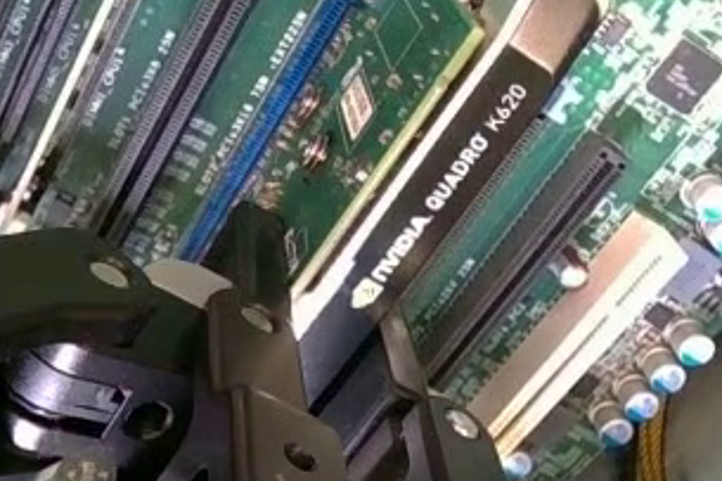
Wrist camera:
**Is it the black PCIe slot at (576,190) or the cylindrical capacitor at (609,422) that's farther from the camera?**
the cylindrical capacitor

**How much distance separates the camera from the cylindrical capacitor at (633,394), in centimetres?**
21.7cm

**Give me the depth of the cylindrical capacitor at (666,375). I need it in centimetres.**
21.3cm

